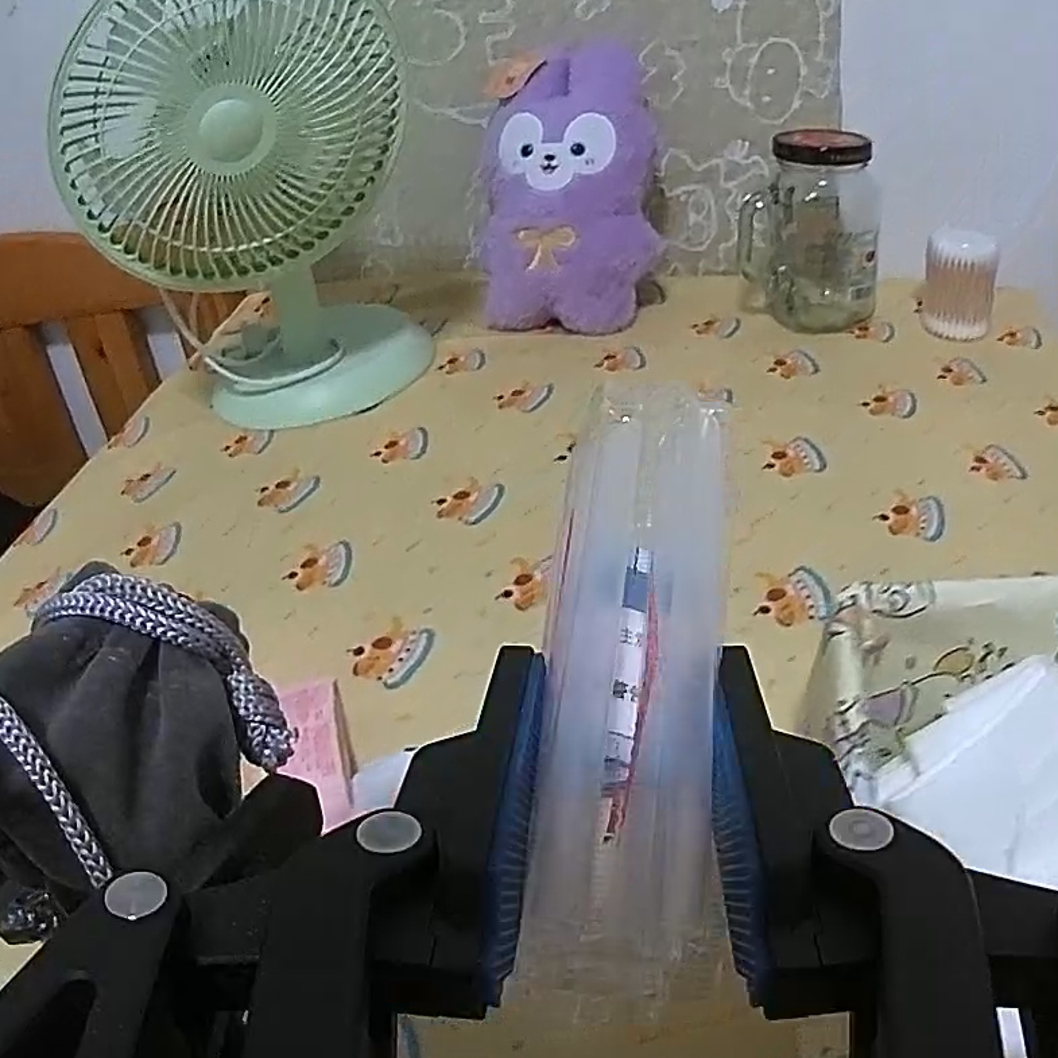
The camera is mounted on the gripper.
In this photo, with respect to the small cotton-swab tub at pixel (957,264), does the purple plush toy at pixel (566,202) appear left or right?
left
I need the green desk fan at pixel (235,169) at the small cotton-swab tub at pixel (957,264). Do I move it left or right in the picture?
right
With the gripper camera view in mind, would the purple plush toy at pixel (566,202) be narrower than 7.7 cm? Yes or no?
No.
